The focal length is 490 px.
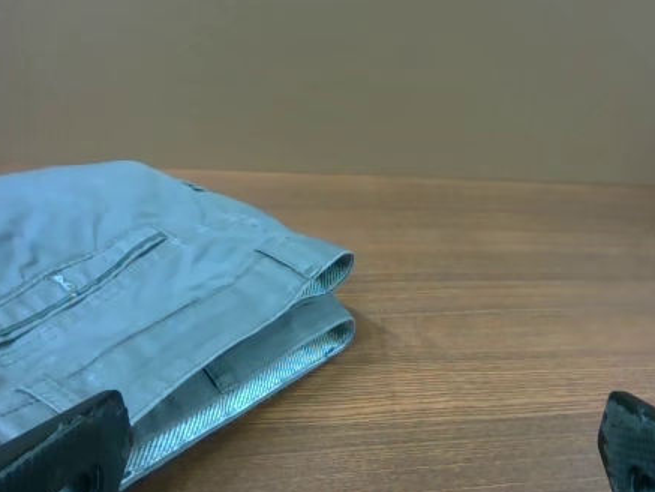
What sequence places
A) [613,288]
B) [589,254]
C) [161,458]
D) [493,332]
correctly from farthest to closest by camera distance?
[589,254] > [613,288] > [493,332] > [161,458]

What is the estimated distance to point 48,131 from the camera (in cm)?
59.0

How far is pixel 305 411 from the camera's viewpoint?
314mm

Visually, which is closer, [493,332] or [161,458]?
[161,458]

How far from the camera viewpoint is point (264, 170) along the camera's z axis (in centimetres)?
62.6

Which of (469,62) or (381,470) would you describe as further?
(469,62)

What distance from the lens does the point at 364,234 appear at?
50.6 cm

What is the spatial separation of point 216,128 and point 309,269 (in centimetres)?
33.8

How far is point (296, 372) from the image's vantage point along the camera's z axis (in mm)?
312

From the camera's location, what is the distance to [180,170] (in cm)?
61.6

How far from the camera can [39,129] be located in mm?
588

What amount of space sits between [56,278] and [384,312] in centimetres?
23.2

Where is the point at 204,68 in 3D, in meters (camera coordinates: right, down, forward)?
(-0.135, -0.197, 0.553)

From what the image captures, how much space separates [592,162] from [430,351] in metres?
0.435

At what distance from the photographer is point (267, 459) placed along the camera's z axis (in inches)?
11.21

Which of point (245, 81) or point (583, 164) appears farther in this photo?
point (583, 164)

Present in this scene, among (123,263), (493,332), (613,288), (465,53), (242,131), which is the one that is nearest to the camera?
(123,263)

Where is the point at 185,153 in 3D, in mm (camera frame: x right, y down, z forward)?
(-172, -112, 610)

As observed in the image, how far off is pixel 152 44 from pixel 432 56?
12.12 inches

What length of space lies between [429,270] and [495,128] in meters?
0.255

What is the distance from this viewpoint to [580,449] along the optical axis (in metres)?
0.293

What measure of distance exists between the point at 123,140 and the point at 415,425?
480 mm

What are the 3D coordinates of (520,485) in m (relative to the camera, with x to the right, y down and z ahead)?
(0.112, 0.139, 0.272)
